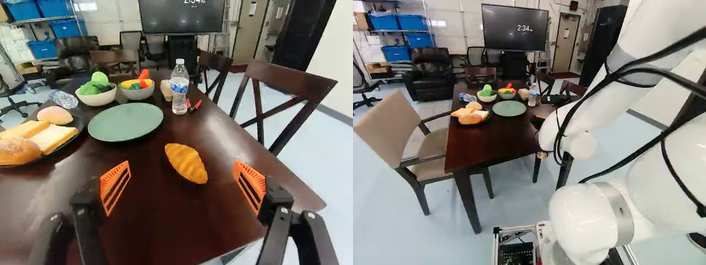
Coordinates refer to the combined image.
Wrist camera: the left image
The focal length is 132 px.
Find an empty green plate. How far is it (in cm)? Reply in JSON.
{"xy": [126, 121], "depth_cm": 48.6}
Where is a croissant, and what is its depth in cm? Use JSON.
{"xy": [186, 164], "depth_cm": 28.6}
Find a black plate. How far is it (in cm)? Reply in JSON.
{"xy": [80, 126], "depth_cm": 45.9}
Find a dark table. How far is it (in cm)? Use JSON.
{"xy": [148, 215], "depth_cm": 24.0}
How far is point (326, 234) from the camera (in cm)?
8.6
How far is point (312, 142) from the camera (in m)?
1.47
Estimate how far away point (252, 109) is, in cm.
209.7
